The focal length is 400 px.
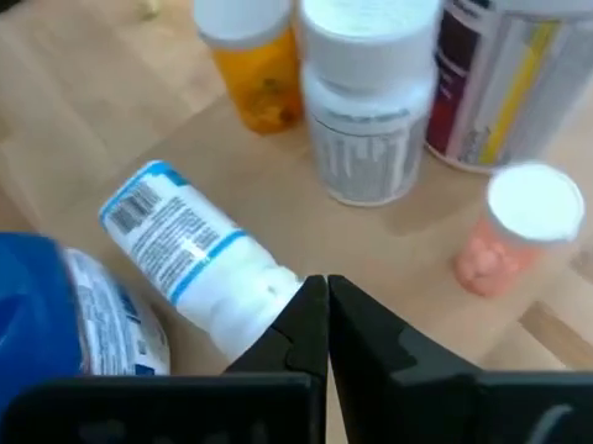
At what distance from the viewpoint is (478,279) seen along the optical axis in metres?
0.162

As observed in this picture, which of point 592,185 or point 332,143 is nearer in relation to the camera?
point 332,143

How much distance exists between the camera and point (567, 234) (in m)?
0.116

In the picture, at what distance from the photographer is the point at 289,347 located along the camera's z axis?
2.59 inches

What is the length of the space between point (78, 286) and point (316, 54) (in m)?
0.104

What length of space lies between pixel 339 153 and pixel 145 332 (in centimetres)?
10.2

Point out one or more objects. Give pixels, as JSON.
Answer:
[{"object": "white bottle", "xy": [193, 254]}]

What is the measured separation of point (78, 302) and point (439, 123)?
157mm

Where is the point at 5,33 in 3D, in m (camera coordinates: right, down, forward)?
(-0.283, -0.183, 0.384)

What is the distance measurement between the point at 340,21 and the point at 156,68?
0.256 m

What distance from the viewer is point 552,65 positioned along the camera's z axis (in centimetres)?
13.2

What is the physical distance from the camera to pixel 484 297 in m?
0.168

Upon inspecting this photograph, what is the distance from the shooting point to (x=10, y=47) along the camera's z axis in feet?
1.225

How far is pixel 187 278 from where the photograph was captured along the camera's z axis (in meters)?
0.128

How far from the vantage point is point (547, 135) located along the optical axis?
6.68 inches

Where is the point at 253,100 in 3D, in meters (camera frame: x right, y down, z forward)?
(-0.022, -0.062, 0.204)

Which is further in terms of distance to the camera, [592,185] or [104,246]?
[104,246]

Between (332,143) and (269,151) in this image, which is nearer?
(332,143)
